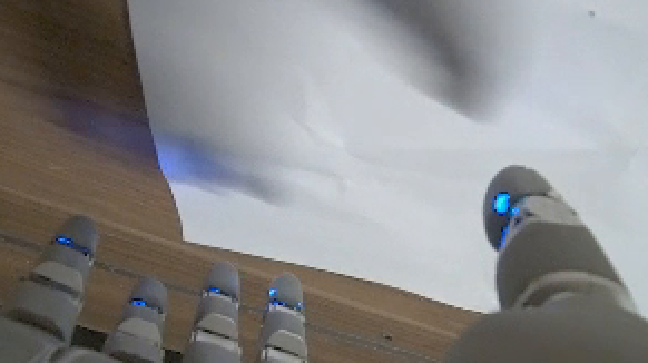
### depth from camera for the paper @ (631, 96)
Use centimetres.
15cm.

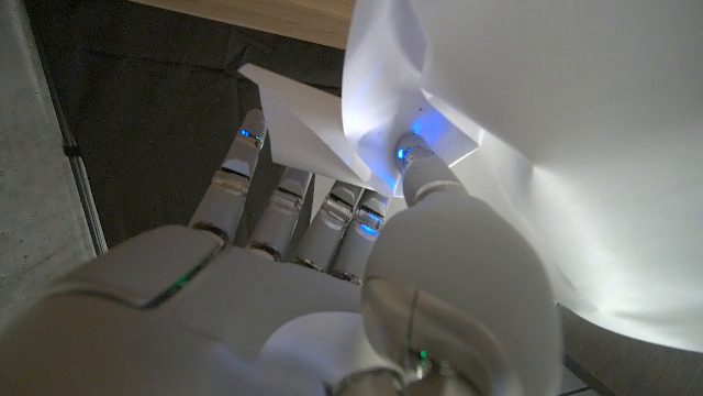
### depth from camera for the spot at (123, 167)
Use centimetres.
64cm.

